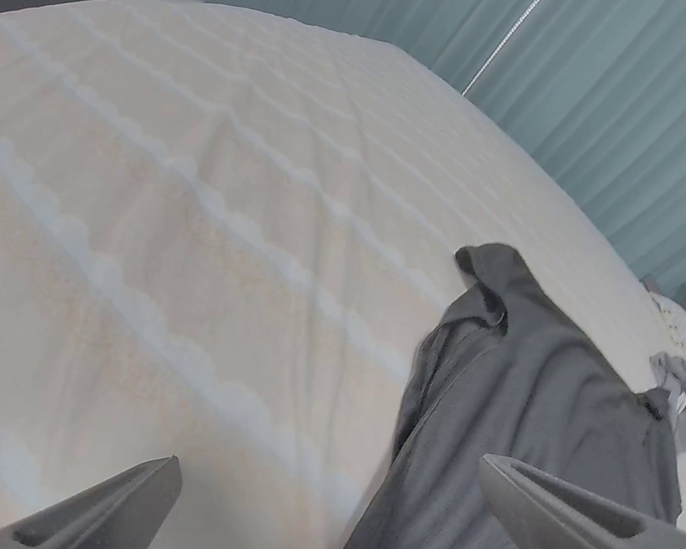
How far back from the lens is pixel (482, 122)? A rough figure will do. 0.92 m
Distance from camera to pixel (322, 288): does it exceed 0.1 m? Yes
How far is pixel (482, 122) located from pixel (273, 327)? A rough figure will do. 1.02 m
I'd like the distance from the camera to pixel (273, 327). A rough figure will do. 0.15 m
